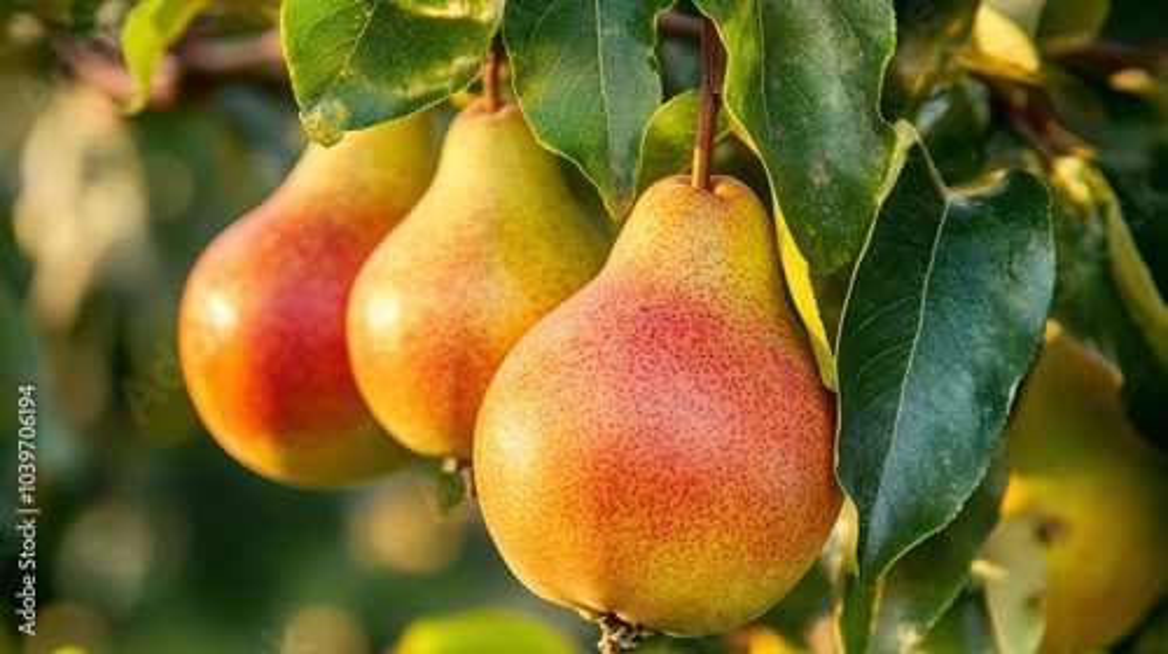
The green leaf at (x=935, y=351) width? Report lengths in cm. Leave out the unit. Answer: 3.7
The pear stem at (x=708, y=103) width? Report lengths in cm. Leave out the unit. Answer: 0.4
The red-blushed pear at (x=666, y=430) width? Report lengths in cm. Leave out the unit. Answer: 6.7
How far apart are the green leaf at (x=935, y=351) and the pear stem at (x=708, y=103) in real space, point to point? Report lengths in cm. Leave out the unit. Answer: 6.8
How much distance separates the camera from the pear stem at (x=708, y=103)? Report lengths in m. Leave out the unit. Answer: 0.613
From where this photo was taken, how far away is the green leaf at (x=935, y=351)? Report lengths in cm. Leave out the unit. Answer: 60.3
